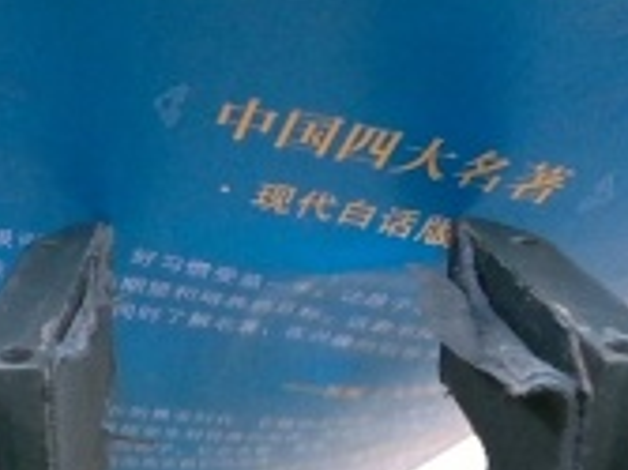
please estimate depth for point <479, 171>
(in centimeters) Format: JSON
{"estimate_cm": 12.5}

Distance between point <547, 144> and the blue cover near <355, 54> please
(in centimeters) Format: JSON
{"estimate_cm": 3.7}

